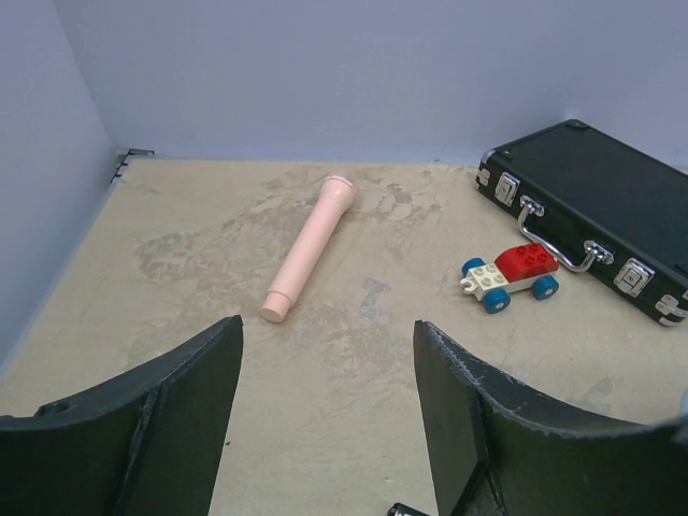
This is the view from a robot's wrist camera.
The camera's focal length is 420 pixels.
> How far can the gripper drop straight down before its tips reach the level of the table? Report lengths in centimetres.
Approximately 23.8 centimeters
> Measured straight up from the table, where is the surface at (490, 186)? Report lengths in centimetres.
Approximately 2.4 centimeters
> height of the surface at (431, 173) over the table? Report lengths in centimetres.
Approximately 0.0 centimeters
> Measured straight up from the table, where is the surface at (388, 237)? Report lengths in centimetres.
Approximately 0.0 centimeters
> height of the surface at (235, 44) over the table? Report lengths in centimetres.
Approximately 15.4 centimeters
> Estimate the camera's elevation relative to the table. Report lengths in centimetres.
Approximately 36.2 centimeters
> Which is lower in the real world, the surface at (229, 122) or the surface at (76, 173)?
The surface at (76, 173)
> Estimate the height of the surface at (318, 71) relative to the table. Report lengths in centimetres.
Approximately 12.2 centimeters
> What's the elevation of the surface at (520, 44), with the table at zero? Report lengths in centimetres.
Approximately 16.6 centimeters
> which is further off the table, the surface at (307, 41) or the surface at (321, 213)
The surface at (307, 41)
